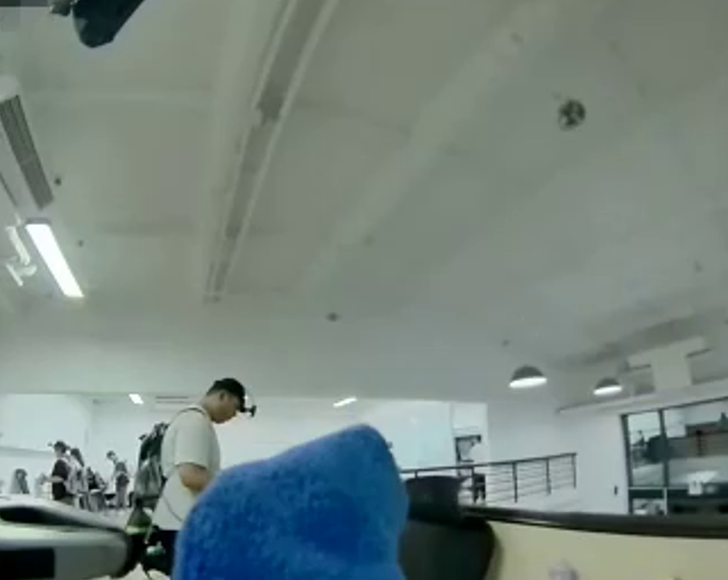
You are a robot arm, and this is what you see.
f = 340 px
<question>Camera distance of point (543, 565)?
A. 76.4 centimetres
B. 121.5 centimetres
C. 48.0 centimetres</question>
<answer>A. 76.4 centimetres</answer>
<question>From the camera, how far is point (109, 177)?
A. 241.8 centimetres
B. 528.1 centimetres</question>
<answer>A. 241.8 centimetres</answer>
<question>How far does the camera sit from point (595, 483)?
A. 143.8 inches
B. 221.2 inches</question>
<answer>B. 221.2 inches</answer>
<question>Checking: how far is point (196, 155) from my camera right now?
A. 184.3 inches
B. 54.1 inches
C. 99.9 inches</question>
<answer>C. 99.9 inches</answer>
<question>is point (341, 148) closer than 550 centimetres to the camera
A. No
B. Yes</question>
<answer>B. Yes</answer>
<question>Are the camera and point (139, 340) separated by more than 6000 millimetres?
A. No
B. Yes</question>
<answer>A. No</answer>
